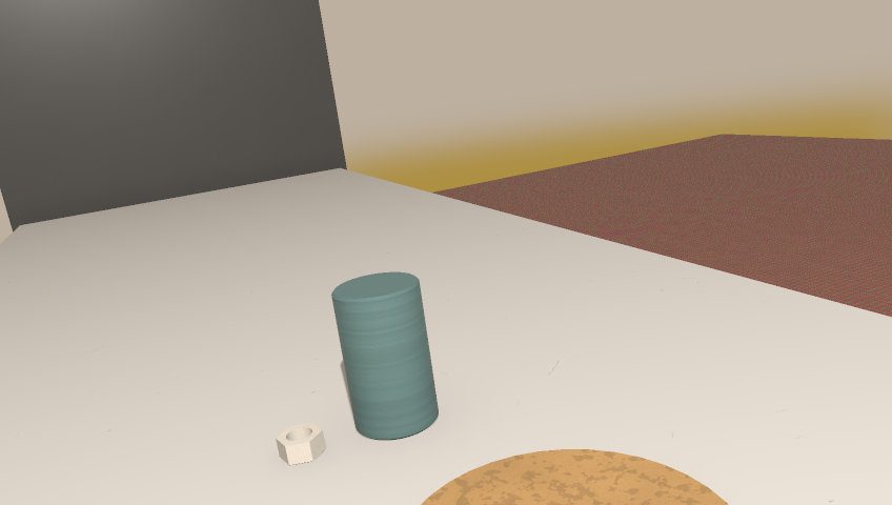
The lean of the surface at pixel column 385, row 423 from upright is 0°.
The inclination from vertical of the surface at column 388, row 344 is 0°.
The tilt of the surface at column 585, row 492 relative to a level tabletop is 0°.
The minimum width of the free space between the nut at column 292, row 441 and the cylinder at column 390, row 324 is 1.5 centimetres.
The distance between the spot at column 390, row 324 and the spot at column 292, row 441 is 5.9 centimetres.
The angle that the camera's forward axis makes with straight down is 76°.
